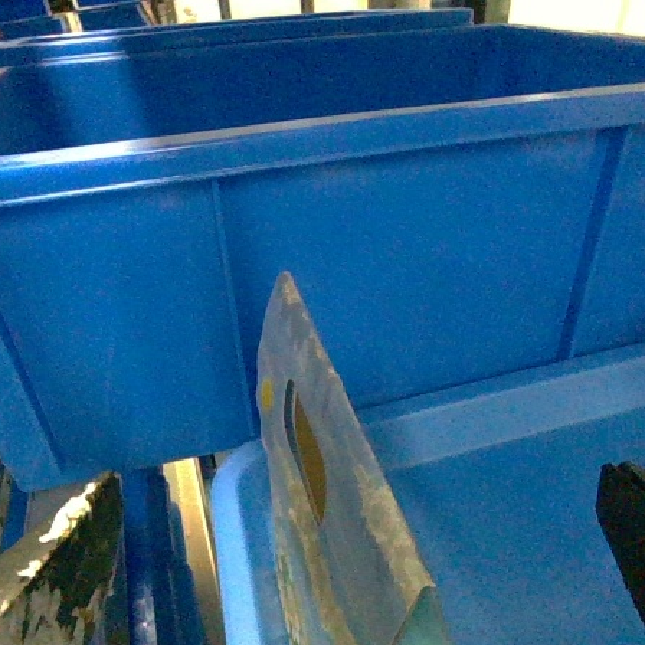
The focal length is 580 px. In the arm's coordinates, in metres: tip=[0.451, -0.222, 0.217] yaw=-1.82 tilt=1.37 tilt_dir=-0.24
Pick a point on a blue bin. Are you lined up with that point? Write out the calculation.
Blue bin: at (114, 248)
Where the gripper would land if lowered straight down: (365, 511)
Offset right in the picture ≈ -0.089 m
Offset up in the picture ≈ 0.142 m
Picture right, in the arm's axes = (cos(yaw), sin(yaw)) = (cos(-1.82), sin(-1.82)) = (-0.247, -0.969)
Picture up, in the arm's axes = (-sin(yaw), cos(yaw)) = (0.969, -0.247)
Move = offset right × picture right + offset up × picture up = -0.089 × (-0.247, -0.969) + 0.142 × (0.969, -0.247) = (0.160, 0.051) m
New position = tip + move = (0.451, -0.222) + (0.160, 0.051) = (0.611, -0.171) m
Distance to move = √(0.160² + 0.051²) = 0.168 m
Lined up (within 0.02 m)? 0.168 ≥ 0.02, so no
